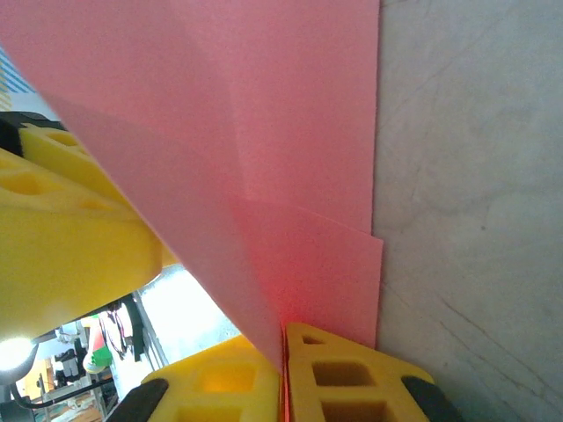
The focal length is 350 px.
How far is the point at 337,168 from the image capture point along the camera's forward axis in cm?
7.5

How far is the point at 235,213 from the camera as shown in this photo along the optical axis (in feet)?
0.288

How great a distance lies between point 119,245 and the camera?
2.96 inches

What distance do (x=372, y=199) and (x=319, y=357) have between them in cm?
3.5

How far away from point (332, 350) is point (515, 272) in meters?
0.039

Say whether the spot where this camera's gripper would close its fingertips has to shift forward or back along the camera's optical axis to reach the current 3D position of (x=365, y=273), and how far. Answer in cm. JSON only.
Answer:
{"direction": "back", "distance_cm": 1.8}

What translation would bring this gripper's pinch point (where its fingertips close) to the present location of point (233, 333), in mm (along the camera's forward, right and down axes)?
(53, -20, 16)

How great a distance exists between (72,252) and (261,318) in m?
0.044

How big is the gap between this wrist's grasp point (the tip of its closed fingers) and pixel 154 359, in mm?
273

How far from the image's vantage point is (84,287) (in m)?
0.073

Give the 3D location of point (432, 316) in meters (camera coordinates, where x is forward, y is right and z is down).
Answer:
(0.063, 0.029, 0.019)

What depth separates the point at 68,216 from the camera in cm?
6.9

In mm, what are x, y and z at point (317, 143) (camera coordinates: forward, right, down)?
(77, 9, -15)

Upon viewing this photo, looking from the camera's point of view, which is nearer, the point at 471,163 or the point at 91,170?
the point at 471,163

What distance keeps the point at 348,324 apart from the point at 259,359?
2.3 centimetres

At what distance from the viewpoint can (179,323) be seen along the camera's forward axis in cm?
22.0

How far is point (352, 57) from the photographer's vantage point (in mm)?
66

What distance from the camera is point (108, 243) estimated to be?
0.074 m

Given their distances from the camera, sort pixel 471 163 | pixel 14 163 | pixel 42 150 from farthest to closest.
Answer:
pixel 42 150
pixel 14 163
pixel 471 163

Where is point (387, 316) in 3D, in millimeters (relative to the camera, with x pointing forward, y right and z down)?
(72, 23, 22)

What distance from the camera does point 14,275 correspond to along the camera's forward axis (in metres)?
0.065

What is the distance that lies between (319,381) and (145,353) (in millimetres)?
339

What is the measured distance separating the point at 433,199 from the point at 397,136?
1.3 centimetres

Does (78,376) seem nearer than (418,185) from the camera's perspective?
No

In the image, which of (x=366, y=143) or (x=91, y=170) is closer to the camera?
(x=366, y=143)

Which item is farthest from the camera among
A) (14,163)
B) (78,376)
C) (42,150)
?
(78,376)

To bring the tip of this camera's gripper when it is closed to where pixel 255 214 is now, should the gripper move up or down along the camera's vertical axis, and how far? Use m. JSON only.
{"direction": "up", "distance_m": 0.034}
